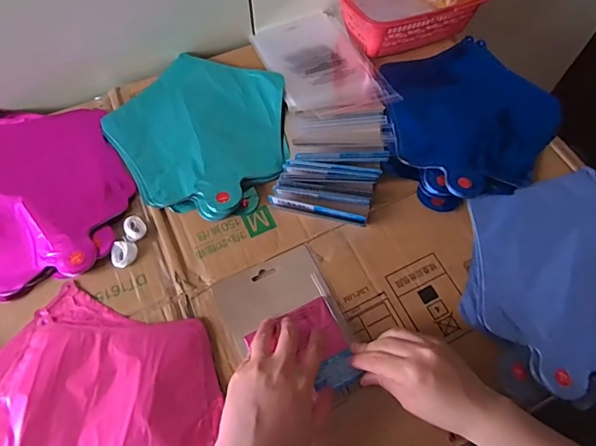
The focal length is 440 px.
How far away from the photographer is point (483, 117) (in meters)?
0.567

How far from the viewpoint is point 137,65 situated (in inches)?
25.52

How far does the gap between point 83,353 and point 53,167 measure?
24.1cm

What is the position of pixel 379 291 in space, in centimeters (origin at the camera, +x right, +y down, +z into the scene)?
(9.1, 7.5, 49.0)

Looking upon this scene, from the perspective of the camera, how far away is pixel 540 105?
22.36 inches

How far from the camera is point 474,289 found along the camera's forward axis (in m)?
0.489

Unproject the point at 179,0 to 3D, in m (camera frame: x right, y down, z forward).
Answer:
(-0.174, -0.329, 0.620)

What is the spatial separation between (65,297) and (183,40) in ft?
1.338

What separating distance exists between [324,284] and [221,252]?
0.123 meters

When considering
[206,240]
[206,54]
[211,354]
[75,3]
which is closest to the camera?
[211,354]

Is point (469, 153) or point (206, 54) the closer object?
point (469, 153)

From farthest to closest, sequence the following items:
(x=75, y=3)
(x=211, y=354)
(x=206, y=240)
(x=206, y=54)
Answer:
(x=206, y=54), (x=75, y=3), (x=206, y=240), (x=211, y=354)

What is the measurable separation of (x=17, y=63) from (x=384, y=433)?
62.6 cm

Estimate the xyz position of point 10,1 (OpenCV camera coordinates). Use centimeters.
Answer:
(-35.4, -27.4, 51.9)

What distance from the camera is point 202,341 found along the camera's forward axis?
0.456m

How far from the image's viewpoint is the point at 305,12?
0.675 meters

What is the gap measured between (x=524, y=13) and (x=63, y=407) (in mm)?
1317

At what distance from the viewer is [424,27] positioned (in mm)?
601

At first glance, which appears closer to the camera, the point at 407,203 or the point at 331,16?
the point at 407,203

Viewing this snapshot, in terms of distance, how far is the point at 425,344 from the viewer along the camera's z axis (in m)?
0.406

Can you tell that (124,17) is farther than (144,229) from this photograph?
Yes

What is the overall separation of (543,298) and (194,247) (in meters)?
0.394

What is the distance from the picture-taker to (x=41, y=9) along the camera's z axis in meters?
0.546
